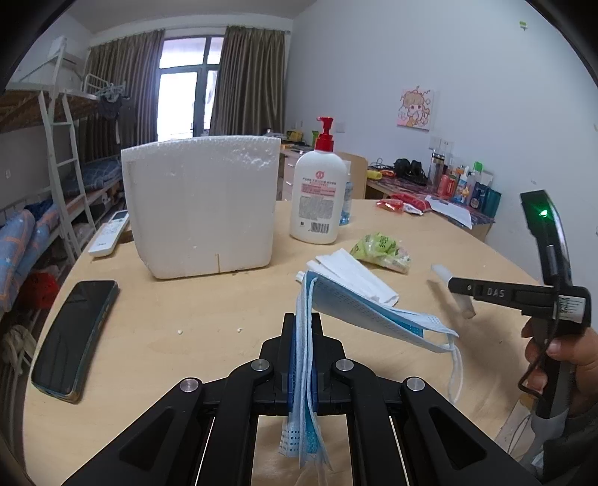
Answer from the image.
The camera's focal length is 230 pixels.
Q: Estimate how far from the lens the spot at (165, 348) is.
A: 17.2 cm
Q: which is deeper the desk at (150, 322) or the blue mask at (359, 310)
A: The desk
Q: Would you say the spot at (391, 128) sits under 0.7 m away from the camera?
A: Nope
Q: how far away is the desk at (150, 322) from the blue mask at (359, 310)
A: 20.5 cm
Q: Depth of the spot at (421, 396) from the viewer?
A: 5.8 cm
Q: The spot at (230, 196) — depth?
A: 23.2 cm
